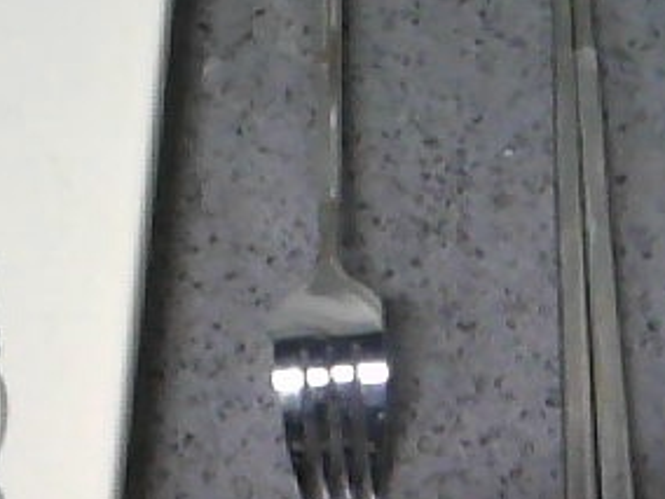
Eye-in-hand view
Depth of pixel x=188, y=97 from the viewer?
A. 190 mm
B. 295 mm
=> B
What's the camera's distance to pixel x=59, y=294?
A. 426 mm
B. 273 mm
=> B
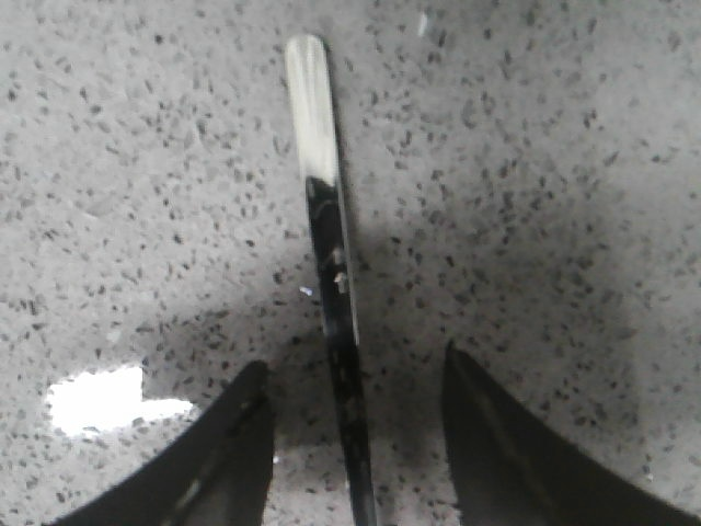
Depth of pixel x=574, y=429 from the viewer?
A. 241 mm
B. 127 mm
=> B
What's the camera's distance to pixel x=228, y=237?
A. 123 mm
B. 68 mm
=> A
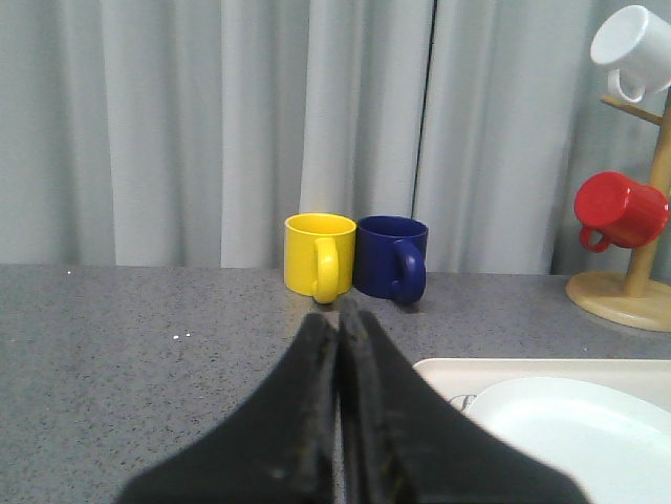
Depth of pixel x=537, y=244 from the viewer?
A. 155 mm
B. 711 mm
C. 72 mm
D. 332 mm
=> B
What's the camera's distance to pixel x=541, y=382?
A. 1137 mm
B. 1833 mm
C. 706 mm
D. 438 mm
=> D
